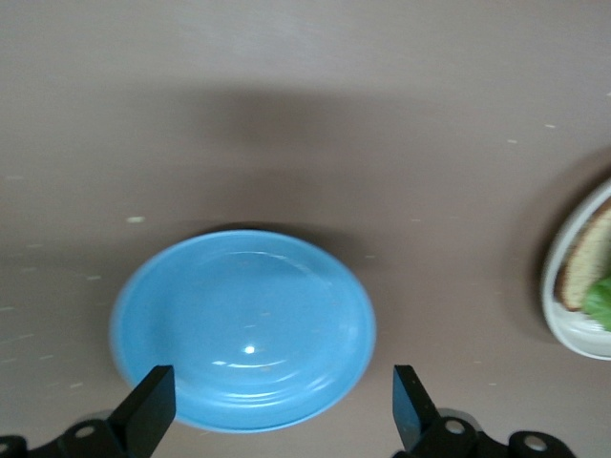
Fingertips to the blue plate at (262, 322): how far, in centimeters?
14.8 centimeters
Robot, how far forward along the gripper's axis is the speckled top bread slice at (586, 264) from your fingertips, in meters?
0.137 meters
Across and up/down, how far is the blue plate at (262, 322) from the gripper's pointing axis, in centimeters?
left by 2.9 centimeters and down by 2.5 centimeters
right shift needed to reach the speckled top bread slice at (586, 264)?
yep
